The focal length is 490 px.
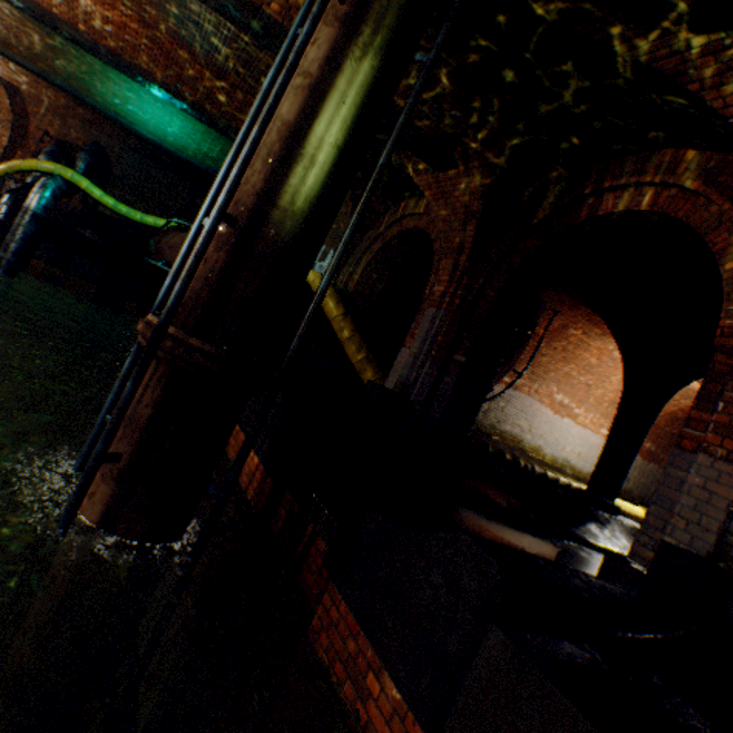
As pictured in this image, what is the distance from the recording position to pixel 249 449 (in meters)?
4.28

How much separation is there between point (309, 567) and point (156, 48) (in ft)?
31.1

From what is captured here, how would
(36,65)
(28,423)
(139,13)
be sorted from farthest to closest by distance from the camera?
(28,423) → (36,65) → (139,13)

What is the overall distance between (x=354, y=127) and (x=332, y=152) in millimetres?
310

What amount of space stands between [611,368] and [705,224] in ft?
39.2

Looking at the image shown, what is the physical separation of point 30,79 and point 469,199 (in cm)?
1665

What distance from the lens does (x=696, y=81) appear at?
4.29 meters

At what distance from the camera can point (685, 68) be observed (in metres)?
4.28

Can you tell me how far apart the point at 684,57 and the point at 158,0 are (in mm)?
7505

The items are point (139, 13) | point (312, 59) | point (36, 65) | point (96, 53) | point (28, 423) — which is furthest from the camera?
point (28, 423)

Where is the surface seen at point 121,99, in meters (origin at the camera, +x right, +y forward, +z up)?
(-6.86, 12.76, 7.47)

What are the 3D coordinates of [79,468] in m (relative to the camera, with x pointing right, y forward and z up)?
(-2.77, 4.71, -0.96)

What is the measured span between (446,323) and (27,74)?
16982 mm

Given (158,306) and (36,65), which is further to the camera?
(36,65)

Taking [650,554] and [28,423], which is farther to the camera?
[28,423]

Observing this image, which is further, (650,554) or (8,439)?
(8,439)

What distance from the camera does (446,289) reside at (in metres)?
8.08

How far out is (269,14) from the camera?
19.2 feet

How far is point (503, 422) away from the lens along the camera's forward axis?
15.8 metres

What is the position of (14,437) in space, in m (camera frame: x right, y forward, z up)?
(-10.03, 13.74, -1.97)

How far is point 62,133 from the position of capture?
665 inches

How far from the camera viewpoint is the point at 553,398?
16.5 m

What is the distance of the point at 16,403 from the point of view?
15.2 m
